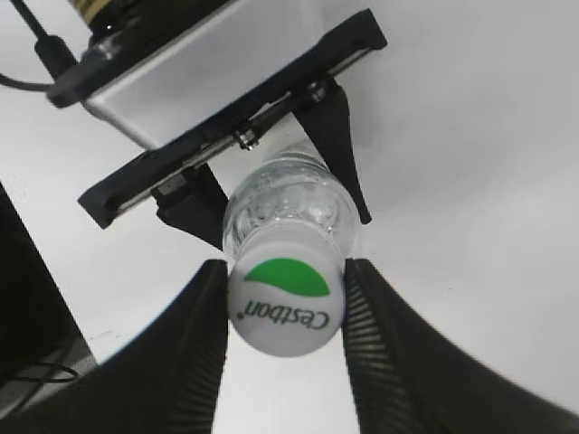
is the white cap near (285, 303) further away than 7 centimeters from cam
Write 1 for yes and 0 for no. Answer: 1
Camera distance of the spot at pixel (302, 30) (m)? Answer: 0.123 meters.
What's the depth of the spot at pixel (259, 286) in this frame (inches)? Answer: 4.3 inches.
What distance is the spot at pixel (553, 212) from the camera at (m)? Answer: 0.287 meters.
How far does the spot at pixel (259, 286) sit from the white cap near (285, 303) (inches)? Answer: 0.3 inches.
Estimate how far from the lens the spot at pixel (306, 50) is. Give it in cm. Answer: 12.6 centimeters.
